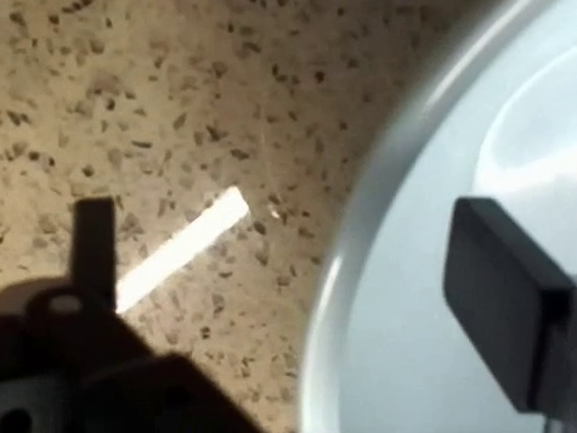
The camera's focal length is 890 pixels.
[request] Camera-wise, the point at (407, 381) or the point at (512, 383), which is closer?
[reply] The point at (512, 383) is closest.
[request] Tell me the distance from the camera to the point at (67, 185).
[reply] That's 8.3 inches.
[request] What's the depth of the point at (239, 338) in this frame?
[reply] 9.4 inches, roughly.
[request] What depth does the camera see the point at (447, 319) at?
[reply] About 8.1 inches.
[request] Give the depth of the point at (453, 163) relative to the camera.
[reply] Its depth is about 8.0 inches.
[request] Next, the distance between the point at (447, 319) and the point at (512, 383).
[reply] Estimated: 2.2 inches.
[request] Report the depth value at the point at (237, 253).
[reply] I'd say 9.0 inches.
